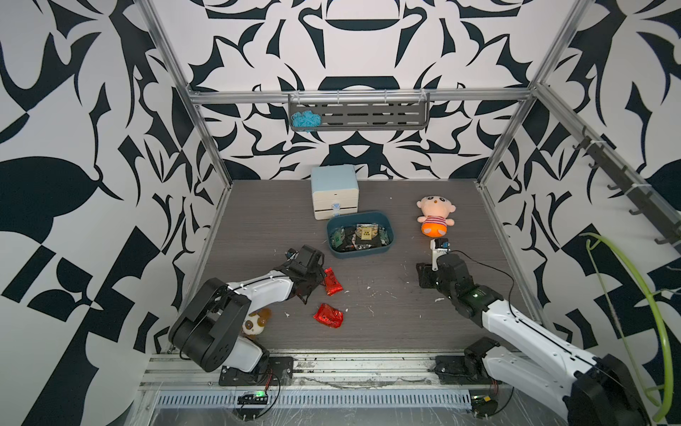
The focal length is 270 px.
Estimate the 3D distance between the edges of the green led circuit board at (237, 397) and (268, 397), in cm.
8.3
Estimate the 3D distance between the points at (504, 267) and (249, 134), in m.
1.090
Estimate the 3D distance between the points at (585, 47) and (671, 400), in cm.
86.6
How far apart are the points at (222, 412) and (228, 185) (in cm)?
86.4
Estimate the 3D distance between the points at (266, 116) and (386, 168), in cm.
55.4
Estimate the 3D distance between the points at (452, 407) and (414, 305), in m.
0.274
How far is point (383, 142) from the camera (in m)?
1.118
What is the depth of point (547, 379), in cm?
51.6
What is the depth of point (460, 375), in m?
0.739
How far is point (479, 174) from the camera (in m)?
1.243
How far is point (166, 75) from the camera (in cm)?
85.8
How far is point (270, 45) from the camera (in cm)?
82.8
